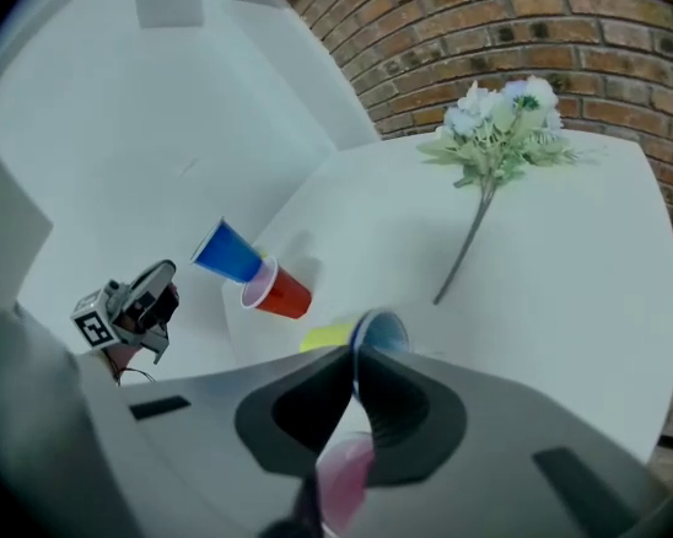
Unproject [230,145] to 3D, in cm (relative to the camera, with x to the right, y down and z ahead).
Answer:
(-37.2, -40.7, 51.4)

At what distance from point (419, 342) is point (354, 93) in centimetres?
77.8

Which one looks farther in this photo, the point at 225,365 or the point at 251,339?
the point at 225,365

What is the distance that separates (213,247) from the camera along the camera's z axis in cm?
19.9

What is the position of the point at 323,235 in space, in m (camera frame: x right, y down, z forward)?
(-0.024, -0.063, 0.341)

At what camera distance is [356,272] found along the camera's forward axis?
244 mm

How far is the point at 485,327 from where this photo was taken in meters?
0.123

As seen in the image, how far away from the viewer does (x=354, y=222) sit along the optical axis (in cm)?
30.3

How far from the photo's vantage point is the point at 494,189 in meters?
0.166

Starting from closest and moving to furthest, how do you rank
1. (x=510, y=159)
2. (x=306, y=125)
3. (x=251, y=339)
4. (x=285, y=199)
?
(x=510, y=159) < (x=251, y=339) < (x=306, y=125) < (x=285, y=199)

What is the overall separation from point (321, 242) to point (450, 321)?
24.6cm

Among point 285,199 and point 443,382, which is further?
point 285,199

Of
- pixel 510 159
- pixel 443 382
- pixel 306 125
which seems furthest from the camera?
pixel 306 125

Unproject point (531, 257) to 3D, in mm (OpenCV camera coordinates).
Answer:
(177, -7, 116)

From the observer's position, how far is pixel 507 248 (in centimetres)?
13.5

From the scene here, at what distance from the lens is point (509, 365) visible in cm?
9.8

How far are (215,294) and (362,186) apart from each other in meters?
0.648

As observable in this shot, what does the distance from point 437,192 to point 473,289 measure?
15.2 centimetres

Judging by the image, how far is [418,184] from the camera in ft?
0.835

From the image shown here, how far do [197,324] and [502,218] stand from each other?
913 mm

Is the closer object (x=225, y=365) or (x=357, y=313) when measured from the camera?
(x=357, y=313)

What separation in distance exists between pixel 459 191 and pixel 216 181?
27.01 inches

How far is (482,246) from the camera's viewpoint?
154mm
